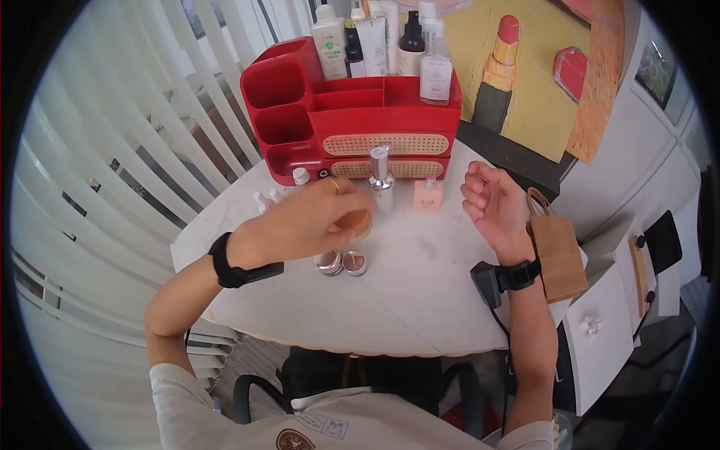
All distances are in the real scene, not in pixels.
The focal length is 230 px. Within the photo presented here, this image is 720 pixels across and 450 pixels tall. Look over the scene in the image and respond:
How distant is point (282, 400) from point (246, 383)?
17.3cm

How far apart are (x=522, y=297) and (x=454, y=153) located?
12.66 inches

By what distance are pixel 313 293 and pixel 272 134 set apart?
0.953 ft

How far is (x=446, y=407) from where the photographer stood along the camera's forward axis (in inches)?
31.39

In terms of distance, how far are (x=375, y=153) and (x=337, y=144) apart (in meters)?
0.09

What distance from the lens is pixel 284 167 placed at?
0.45m

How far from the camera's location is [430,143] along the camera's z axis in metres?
0.33

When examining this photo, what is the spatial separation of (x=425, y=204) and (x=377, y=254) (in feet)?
0.38

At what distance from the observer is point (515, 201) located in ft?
0.79

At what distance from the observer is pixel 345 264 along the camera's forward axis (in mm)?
347

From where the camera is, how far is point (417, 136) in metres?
0.32

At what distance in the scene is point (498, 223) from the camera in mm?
268

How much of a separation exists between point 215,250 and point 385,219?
278 millimetres

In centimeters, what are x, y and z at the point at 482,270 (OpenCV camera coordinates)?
(15.9, 6.3, 28.1)

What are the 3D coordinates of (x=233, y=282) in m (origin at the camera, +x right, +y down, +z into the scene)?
(-0.139, 0.062, 0.211)

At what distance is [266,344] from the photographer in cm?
98.2

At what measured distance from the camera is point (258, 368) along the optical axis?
904 mm

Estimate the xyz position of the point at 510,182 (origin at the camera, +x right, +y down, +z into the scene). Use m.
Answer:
(0.178, -0.050, 0.239)
